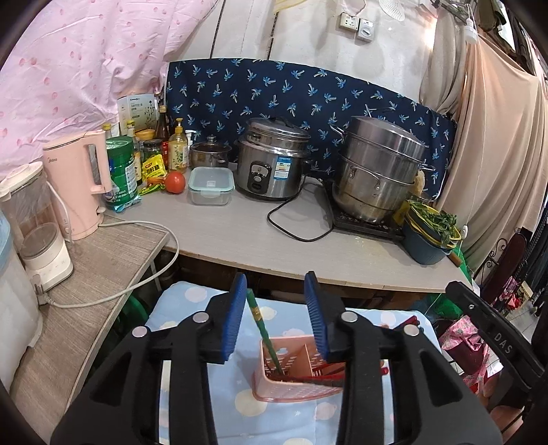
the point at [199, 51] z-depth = 0.736 m
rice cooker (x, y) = [272, 164]
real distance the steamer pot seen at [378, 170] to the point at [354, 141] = 0.118 m
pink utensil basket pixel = [291, 393]
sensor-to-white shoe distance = not visible
